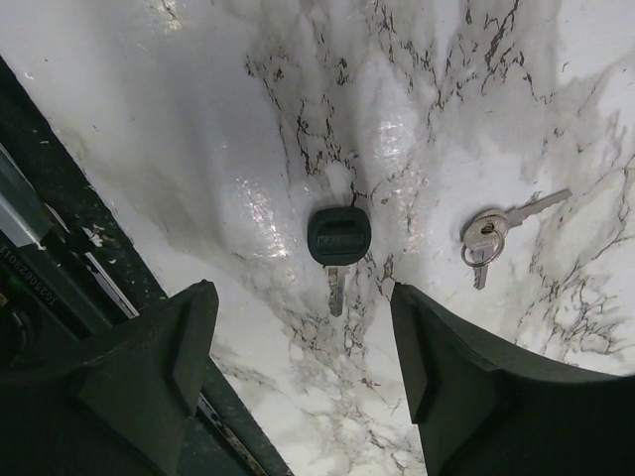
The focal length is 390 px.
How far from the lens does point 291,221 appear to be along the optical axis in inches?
6.32

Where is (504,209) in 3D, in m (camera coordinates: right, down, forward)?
(0.079, -0.014, 0.167)

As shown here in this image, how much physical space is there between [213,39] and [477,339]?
0.374 ft

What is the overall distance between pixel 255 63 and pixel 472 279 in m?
0.137

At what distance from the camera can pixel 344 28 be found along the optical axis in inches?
4.76

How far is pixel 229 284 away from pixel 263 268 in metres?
0.018

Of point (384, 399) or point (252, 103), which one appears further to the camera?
point (384, 399)

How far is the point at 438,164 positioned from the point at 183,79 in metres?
0.097

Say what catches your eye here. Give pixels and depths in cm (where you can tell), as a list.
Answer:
- black-headed key (338, 243): 16.0 cm
- ring (491, 234)

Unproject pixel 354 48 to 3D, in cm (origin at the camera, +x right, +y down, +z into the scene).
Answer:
(1.1, -6.3, 12.4)

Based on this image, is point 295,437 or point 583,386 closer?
point 583,386

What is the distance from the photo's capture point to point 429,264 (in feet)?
0.594

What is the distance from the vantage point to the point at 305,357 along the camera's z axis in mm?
213

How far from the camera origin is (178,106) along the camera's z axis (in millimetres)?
130

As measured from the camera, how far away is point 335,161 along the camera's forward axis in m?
0.147

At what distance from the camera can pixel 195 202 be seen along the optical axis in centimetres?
15.2

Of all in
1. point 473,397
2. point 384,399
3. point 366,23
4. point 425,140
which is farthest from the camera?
point 384,399

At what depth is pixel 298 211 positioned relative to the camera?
158 mm
